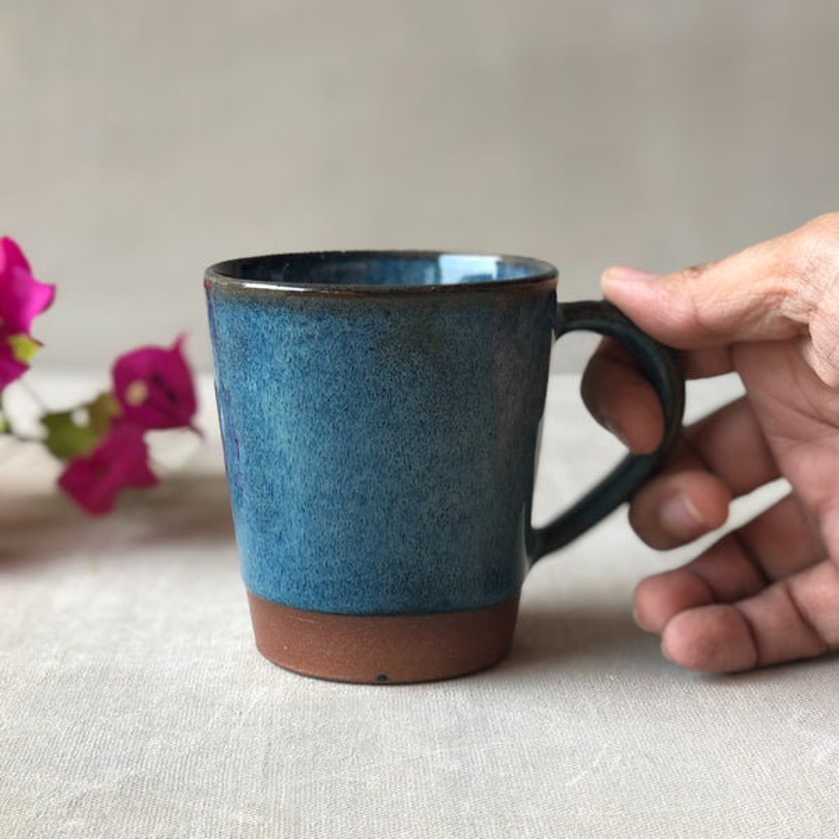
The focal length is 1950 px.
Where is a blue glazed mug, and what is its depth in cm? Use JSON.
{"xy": [397, 449], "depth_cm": 44.5}
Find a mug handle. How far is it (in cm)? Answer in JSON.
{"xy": [634, 463], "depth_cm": 50.6}
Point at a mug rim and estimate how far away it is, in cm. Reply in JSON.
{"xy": [252, 285], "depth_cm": 44.1}
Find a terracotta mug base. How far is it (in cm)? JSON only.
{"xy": [382, 642], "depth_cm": 46.3}
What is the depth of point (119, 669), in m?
0.479
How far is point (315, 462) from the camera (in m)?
0.448
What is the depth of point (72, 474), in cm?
59.3
